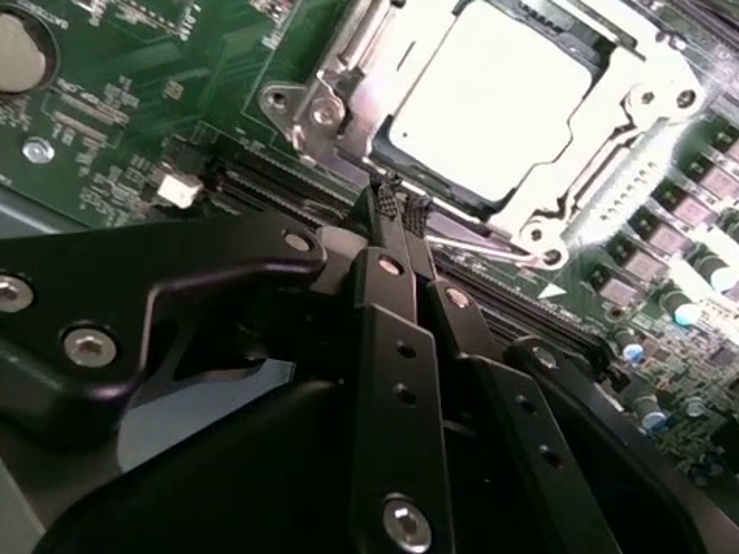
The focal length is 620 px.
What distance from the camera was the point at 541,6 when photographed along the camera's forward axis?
5.95 inches

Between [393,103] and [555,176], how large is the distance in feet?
0.16

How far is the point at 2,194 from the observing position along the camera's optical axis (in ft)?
0.56

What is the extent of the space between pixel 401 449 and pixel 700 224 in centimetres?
14.6

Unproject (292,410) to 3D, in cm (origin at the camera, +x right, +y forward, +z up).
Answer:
(-1.1, 8.7, -1.9)

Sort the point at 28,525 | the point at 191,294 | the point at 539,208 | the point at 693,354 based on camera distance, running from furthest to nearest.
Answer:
the point at 693,354 > the point at 539,208 > the point at 191,294 > the point at 28,525

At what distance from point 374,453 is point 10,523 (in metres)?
0.04

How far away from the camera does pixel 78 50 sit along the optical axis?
0.15m

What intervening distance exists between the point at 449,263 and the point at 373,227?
51mm

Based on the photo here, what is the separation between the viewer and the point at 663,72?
15.9 centimetres

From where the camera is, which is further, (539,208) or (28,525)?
(539,208)

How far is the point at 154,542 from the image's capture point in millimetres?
61

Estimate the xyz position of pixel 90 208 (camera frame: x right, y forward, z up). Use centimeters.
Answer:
(-8.3, 17.7, 2.0)

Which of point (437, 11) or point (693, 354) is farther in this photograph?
point (693, 354)

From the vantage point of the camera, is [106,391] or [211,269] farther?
[211,269]

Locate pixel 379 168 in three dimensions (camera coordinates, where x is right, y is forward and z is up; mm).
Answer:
(3, 169, 30)

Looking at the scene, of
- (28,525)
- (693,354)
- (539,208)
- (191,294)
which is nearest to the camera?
(28,525)

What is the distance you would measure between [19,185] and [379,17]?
113mm

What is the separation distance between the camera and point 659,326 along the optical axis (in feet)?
0.67

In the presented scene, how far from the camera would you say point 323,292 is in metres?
0.11

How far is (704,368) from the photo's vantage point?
8.43 inches

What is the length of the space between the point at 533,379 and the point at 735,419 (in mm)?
159

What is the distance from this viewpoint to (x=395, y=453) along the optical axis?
0.248 feet
